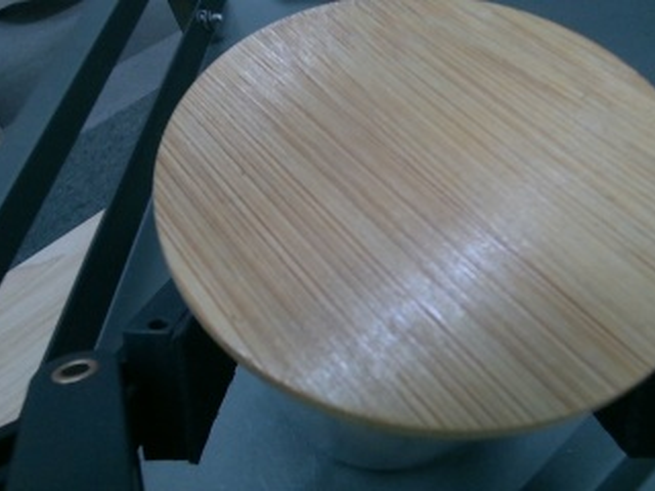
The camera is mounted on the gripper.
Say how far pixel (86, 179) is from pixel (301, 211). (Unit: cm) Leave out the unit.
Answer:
150.6
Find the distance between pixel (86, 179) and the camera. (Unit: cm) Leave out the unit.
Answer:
136.5
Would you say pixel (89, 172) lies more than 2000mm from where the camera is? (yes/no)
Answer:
No
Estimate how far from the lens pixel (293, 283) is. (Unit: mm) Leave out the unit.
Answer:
55
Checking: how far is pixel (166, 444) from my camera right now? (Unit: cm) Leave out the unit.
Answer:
7.4
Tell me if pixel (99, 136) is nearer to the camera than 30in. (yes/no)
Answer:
No
